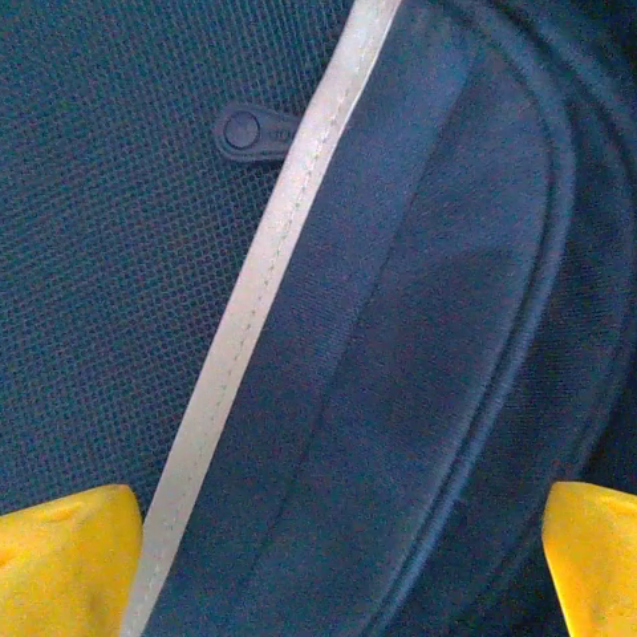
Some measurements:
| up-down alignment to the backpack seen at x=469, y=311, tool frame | Up: 23 mm. |
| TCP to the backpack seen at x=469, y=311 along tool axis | 34 mm. |
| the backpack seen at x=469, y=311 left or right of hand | Right. |
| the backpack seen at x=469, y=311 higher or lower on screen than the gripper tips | Higher. |
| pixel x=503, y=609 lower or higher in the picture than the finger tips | Lower. |
